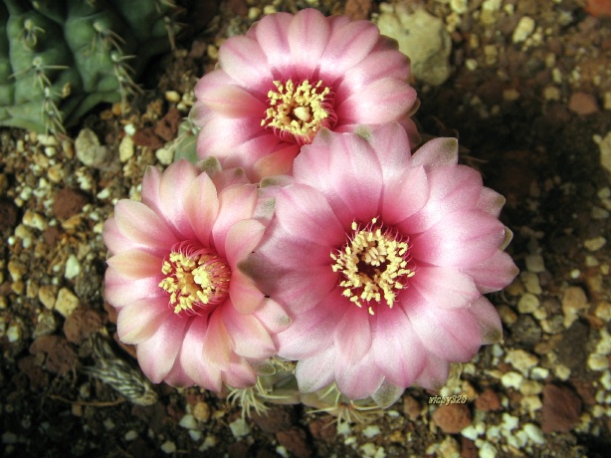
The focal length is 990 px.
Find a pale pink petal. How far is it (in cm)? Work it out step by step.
Position in the image: (459, 240)
Edge pixels: (410, 252), (504, 229)
Span in pixels = √((504 − 410)² + (252 − 229)²) = 97 px
Real span ≈ 1.8 cm
Depth = focal length × real span ÷ span in pixels = 990 × 1.8 ÷ 97 = 18.4 cm
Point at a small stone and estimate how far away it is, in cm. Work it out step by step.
Position in the image: (560, 408)
Edge pixels: (559, 385), (560, 431)
Span in pixels = √((560 − 559)² + (431 − 385)²) = 46 px
Real span ≈ 1.2 cm
Depth = focal length × real span ÷ span in pixels = 990 × 1.2 ÷ 46 = 25.8 cm
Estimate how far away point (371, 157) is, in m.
0.18
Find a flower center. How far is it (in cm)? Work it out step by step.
Position in the image: (373, 265)
Edge pixels: (369, 313), (376, 218)
Span in pixels = √((376 − 369)² + (313 − 218)²) = 95 px
Real span ≈ 1.8 cm
Depth = focal length × real span ÷ span in pixels = 990 × 1.8 ÷ 95 = 18.8 cm
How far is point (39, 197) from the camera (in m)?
0.29
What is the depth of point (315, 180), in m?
0.19
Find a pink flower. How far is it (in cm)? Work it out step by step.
Position in the image: (382, 263)
Edge pixels: (372, 396), (394, 123)
Span in pixels = √((394 − 372)² + (396 − 123)²) = 274 px
Real span ≈ 5.1 cm
Depth = focal length × real span ÷ span in pixels = 990 × 5.1 ÷ 274 = 18.4 cm
